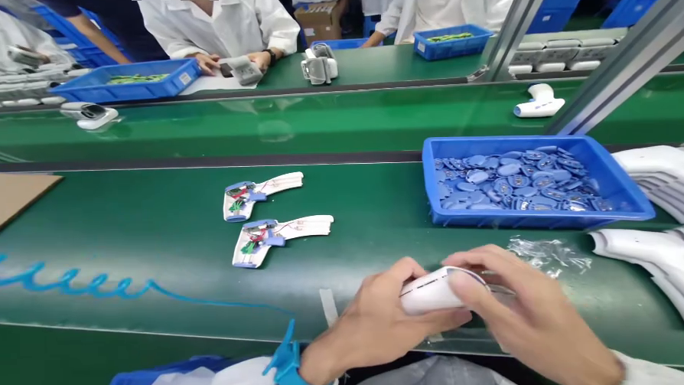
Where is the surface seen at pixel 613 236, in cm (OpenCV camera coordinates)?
(33.8, 7.2, 28.0)

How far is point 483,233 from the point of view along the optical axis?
0.336 m

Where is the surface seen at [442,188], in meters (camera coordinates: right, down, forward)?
(0.164, -0.008, 0.378)

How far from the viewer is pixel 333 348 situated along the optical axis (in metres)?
0.204

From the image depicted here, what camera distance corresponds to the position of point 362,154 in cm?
49.2

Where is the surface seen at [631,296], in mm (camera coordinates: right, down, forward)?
(341, 163, 266)

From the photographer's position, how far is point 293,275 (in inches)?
13.28

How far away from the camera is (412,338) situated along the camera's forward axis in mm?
205

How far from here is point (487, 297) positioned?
0.172 metres

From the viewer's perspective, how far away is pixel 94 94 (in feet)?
2.420

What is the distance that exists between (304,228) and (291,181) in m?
0.131

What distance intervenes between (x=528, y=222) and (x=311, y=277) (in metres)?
0.314

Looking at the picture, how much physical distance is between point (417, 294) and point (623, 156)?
1.281ft

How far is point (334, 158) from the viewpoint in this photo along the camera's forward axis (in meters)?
0.487

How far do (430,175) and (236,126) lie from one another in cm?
103.7

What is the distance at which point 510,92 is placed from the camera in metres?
0.572

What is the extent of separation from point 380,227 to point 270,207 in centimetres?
19.3
